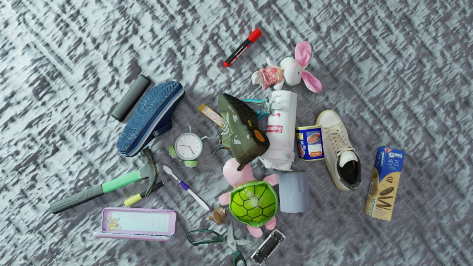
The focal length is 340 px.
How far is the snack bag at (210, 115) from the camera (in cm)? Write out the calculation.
Edge pixels: (199, 106), (223, 124)
True size across the line of sight ≈ 8.6 cm
Size in the image = √((223 - 199)² + (124 - 106)²) = 30 px
Distance from the camera = focal length · true size / size in the image = 340 · 8.6 / 30 = 97.5 cm
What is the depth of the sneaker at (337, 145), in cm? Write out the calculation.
Edge pixels: (324, 110), (354, 190)
True size across the line of sight ≈ 23.9 cm
Size in the image = √((354 - 324)² + (190 - 110)²) = 85 px
Distance from the camera = focal length · true size / size in the image = 340 · 23.9 / 85 = 95.6 cm
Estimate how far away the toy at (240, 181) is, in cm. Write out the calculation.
Edge pixels: (250, 165), (250, 233)
True size across the line of sight ≈ 19.3 cm
Size in the image = 233 - 165 = 68 px
Distance from the camera = focal length · true size / size in the image = 340 · 19.3 / 68 = 96.5 cm
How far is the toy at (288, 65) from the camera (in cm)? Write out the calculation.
Edge pixels: (252, 82), (321, 82)
True size across the line of sight ≈ 19.7 cm
Size in the image = 321 - 252 = 69 px
Distance from the camera = focal length · true size / size in the image = 340 · 19.7 / 69 = 97.1 cm
